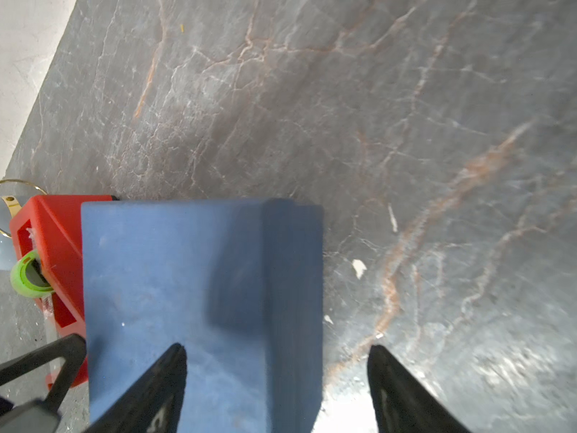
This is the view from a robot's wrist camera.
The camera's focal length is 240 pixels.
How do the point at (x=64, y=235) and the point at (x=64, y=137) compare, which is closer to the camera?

the point at (x=64, y=235)

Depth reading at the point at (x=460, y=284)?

13.0 cm

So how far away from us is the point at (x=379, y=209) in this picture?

14.4 cm

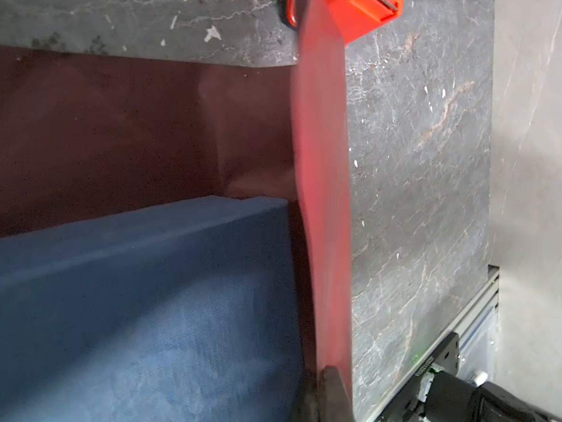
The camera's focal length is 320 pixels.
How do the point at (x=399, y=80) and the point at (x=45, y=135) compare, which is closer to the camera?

the point at (x=45, y=135)

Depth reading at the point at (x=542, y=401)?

59.4 cm

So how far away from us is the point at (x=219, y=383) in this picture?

13.8 cm

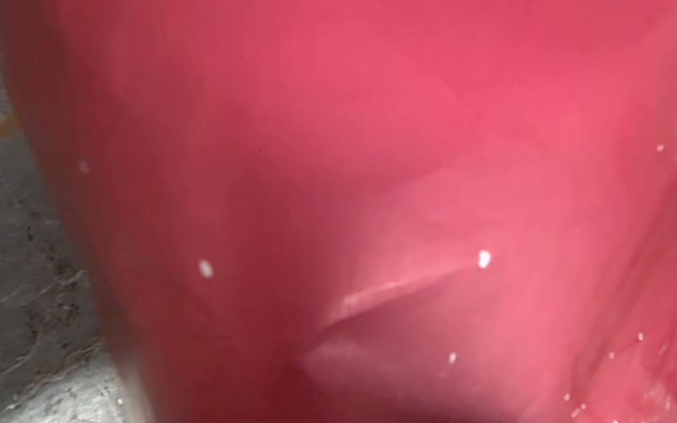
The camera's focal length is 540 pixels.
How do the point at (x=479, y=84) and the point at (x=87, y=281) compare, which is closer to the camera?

the point at (x=479, y=84)

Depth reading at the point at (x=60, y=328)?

11.7 cm

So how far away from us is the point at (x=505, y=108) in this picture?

5.5 cm

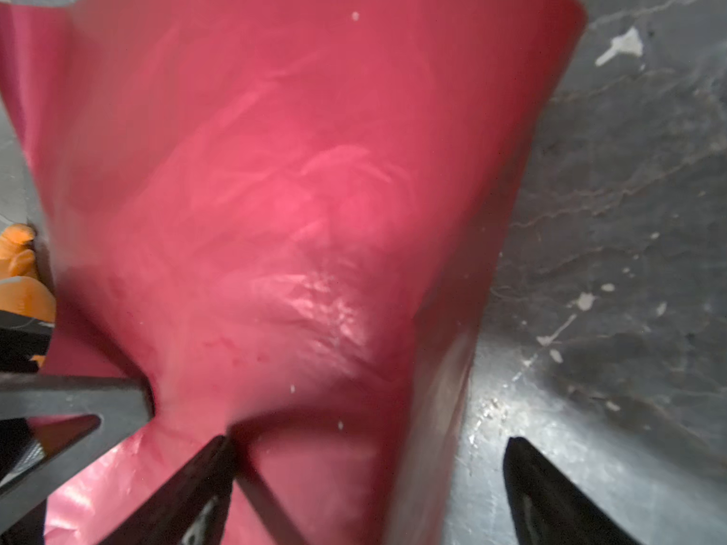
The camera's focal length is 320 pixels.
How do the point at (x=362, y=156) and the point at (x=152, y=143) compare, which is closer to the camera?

the point at (x=362, y=156)

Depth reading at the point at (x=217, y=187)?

7.4 cm

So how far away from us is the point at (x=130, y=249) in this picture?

10.4 cm

